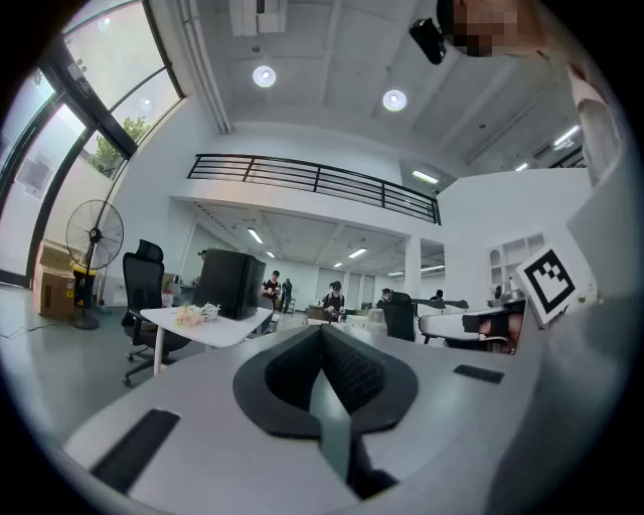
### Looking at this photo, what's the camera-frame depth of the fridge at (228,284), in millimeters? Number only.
992

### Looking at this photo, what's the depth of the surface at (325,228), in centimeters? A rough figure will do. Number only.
376

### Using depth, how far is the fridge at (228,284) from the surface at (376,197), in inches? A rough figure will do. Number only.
131

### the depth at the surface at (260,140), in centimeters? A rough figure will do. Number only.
327

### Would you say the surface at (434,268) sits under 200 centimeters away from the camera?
Nope

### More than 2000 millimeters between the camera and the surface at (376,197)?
Yep

